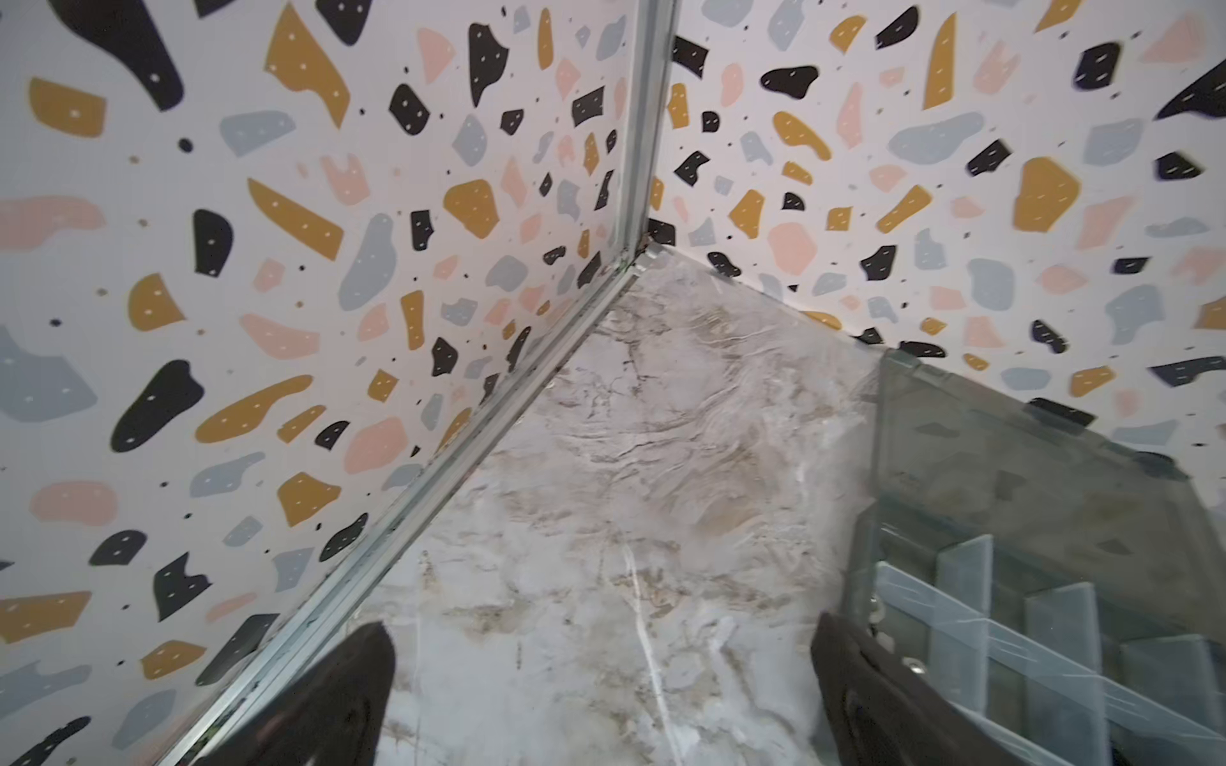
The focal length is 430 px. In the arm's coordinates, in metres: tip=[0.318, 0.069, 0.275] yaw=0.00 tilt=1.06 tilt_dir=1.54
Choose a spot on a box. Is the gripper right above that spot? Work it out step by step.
Box: pixel (962, 597)
Spot straight below the gripper: (579, 696)
Error right in the image ≈ 0.296 m
Error up in the image ≈ 0.057 m
Image right, in the arm's axes = (cos(yaw), sin(yaw)) = (cos(0.00), sin(0.00)) = (1.000, 0.000)
Image up, in the arm's axes = (-sin(yaw), cos(yaw)) = (0.000, 1.000)
Move = error right · image right + error up · image up = 0.296 · (1.000, 0.000) + 0.057 · (0.000, 1.000) = (0.296, 0.057) m
Target = tip + move = (0.318, 0.069) + (0.296, 0.057) = (0.614, 0.126) m
Length of the move = √(0.296² + 0.057²) = 0.301 m
Lined up (within 0.02 m)? 0.301 ≥ 0.02, so no
